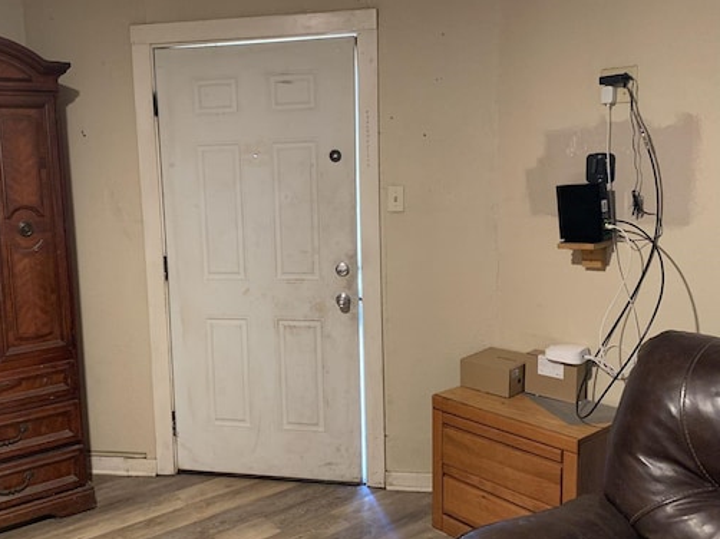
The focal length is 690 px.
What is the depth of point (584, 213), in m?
2.447
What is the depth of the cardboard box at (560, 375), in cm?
258.6
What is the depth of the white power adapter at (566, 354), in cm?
253.8
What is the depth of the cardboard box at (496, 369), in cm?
268.9
